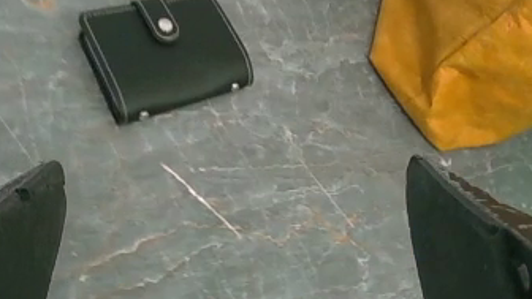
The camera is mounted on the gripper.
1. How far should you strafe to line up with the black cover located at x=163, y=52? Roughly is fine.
Left: 5 cm.
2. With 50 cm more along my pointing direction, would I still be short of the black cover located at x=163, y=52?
No.
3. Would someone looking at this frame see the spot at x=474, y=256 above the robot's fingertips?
No.
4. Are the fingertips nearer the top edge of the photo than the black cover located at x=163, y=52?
No.
